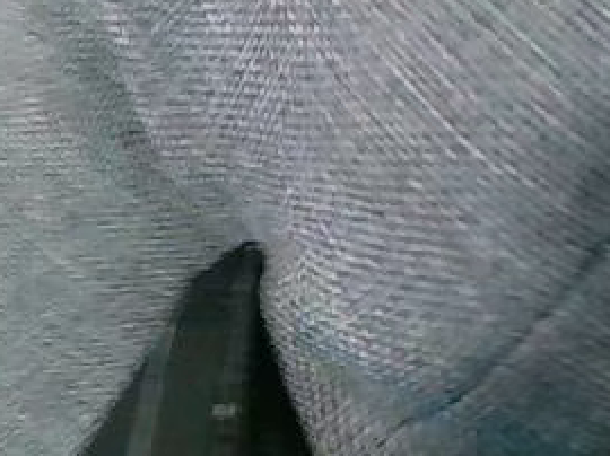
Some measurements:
Is the spot at (73,405) further back in the scene than the spot at (369,357)? Reply YES or NO. Answer: YES.
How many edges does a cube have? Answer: Twelve edges
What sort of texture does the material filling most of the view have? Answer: It has a woven texture of fine light and dark lines.
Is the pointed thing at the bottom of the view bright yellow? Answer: No, the pointed thing at the bottom is black.
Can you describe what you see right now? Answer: A close-up of grey woven cloth with folds in it fills the view, with a dark pointed shape, possibly part of your gripper, at the bottom.
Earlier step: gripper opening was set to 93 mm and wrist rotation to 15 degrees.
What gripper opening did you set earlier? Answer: 93 mm
How much extra depth does the spot at (220,62) have over the grey fabric located at (468,190) (cm)? No need to be exact. Answer: 2 centimeters.
